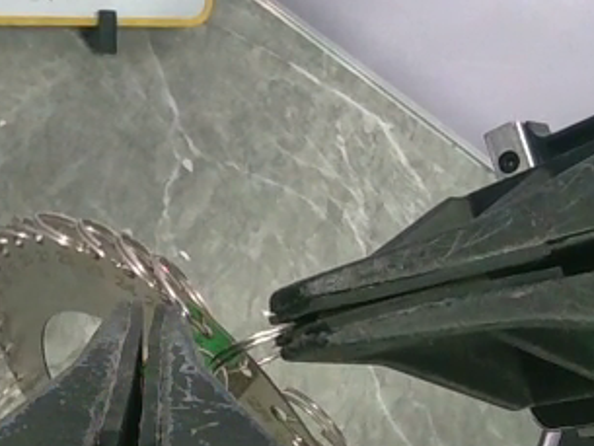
Query: Estimate the distance between the camera and the surface at (x=563, y=6). (Unit: cm) A rough figure will do.
Result: 64 cm.
Query: Pick the nearer of the surface at (x=534, y=283) and the surface at (x=544, y=162).
Result: The surface at (x=534, y=283).
Query: How far away does the surface at (x=88, y=127) sit from the point where this was shot (cm)? A rough figure will do.
Result: 53 cm.
Query: camera to the surface at (x=509, y=355) distance pls
(Unit: cm) A rough figure will do.
Result: 18 cm.
